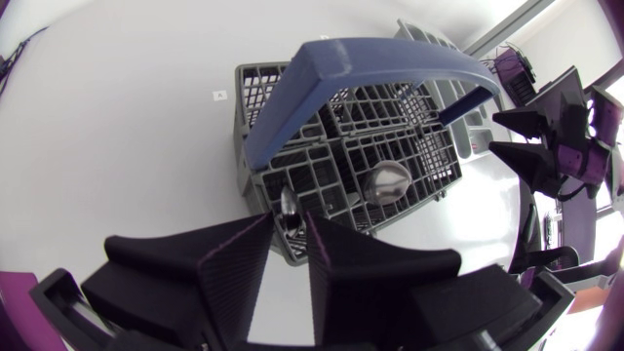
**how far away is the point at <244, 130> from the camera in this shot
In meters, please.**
0.135

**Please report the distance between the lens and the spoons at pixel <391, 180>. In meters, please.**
0.141

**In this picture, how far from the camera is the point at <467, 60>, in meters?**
0.088

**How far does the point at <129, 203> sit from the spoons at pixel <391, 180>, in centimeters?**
26.6

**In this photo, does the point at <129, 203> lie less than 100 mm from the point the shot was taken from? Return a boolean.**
false

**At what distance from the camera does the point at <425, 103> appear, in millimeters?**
218

